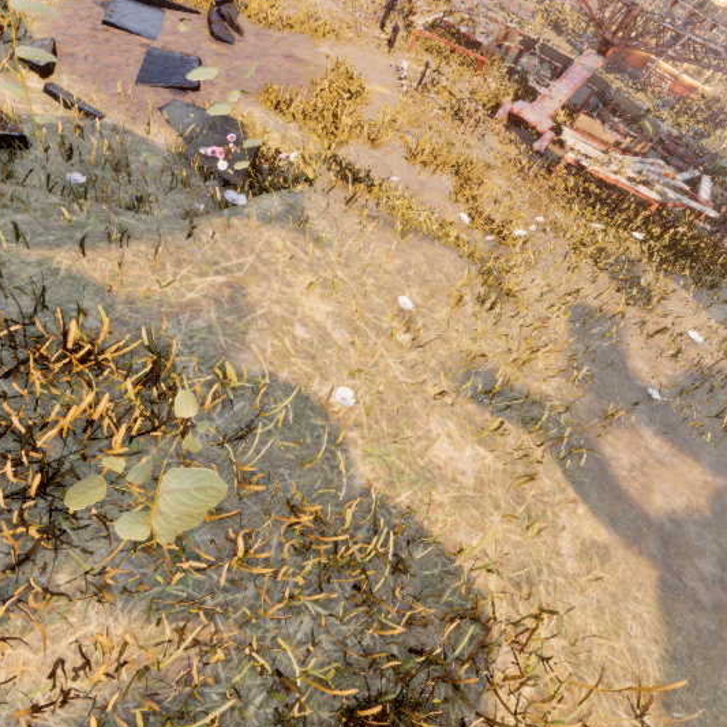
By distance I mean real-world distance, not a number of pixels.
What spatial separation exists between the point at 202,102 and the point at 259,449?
7658mm

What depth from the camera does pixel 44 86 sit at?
6.77 metres

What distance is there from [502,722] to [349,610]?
4.36ft

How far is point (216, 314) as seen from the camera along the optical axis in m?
4.34

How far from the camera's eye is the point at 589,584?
441cm

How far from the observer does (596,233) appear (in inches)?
410

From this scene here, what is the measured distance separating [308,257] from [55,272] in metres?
2.66

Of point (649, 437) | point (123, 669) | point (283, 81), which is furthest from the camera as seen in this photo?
point (283, 81)

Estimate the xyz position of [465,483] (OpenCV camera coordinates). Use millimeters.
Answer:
(1043, 1228, 4482)

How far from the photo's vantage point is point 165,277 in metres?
4.35

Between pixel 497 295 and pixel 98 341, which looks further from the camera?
pixel 497 295

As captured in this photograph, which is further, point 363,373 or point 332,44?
point 332,44

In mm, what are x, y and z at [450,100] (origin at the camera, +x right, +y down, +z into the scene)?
(2455, -7419, 12309)

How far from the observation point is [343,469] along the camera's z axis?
12.5 ft

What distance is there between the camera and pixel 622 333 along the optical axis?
27.8 ft

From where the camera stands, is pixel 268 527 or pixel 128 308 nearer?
pixel 268 527

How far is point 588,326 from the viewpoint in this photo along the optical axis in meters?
7.99

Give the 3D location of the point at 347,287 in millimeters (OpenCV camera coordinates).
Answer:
(-207, -952, 5443)

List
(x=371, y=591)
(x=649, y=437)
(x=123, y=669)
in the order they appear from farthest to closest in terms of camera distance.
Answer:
1. (x=649, y=437)
2. (x=371, y=591)
3. (x=123, y=669)

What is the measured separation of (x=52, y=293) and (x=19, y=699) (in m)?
2.95

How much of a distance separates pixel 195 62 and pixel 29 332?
8.03 m

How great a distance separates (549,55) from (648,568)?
773 inches

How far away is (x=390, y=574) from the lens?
360 cm
